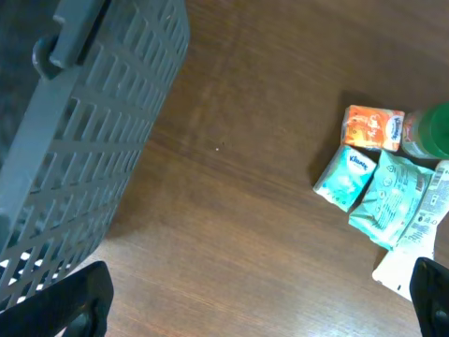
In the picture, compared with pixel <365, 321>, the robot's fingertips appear higher.
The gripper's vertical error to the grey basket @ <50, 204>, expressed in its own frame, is 44 millimetres down.
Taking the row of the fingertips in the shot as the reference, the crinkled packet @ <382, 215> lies above it.
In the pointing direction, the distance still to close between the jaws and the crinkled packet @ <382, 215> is 247 millimetres.
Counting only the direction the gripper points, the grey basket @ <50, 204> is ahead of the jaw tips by 109 millimetres.
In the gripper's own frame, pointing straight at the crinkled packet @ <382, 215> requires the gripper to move down.
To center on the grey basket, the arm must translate left.
